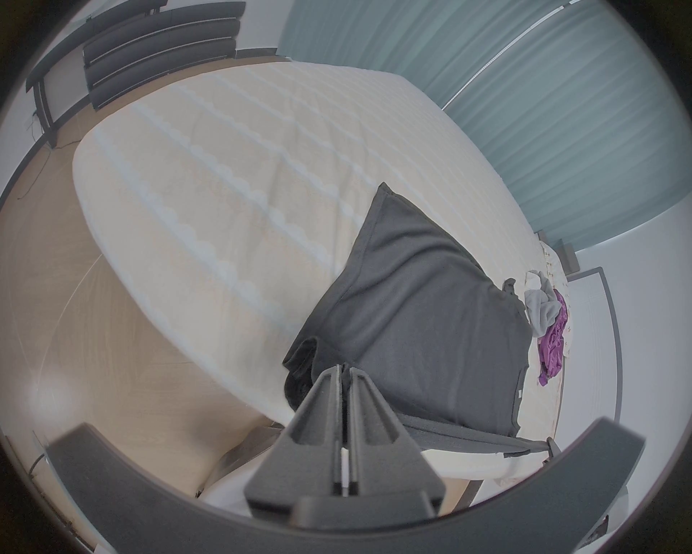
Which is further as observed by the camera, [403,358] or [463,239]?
[463,239]

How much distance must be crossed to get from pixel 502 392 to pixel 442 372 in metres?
0.219

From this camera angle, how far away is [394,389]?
186 mm

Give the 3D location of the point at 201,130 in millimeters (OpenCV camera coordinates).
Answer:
(-191, -195, 168)

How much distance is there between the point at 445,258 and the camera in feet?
0.924

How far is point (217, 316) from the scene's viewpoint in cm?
13.8

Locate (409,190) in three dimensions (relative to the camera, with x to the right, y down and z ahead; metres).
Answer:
(0.114, -0.154, 0.307)

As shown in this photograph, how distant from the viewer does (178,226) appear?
0.138 meters

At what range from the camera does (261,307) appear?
15.7cm

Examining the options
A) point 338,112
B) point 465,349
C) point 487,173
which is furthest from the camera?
point 487,173

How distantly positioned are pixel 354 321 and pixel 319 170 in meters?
0.197

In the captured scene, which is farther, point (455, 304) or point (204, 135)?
point (455, 304)

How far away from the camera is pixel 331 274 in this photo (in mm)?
197

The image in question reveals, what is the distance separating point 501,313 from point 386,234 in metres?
0.333

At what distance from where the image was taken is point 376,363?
0.184 metres

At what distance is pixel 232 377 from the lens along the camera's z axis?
0.437 ft

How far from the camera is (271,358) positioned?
0.490 ft

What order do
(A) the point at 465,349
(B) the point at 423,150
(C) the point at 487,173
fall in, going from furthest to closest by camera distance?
(C) the point at 487,173 > (B) the point at 423,150 > (A) the point at 465,349

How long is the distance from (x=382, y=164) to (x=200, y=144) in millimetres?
281

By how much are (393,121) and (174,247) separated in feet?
1.774

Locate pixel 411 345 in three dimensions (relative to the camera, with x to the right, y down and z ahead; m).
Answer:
(0.079, 0.082, 0.208)

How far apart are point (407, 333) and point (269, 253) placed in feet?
0.575

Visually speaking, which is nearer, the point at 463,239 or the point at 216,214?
the point at 216,214
